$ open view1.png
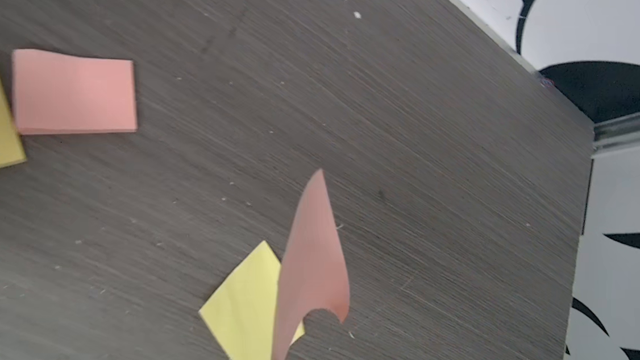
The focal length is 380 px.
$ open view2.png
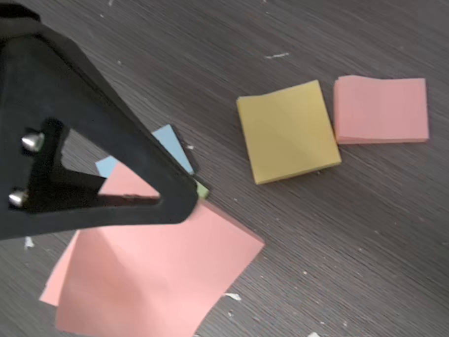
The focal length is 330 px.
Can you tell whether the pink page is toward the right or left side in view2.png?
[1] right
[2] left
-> 1
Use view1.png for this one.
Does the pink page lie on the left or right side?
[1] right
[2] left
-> 2
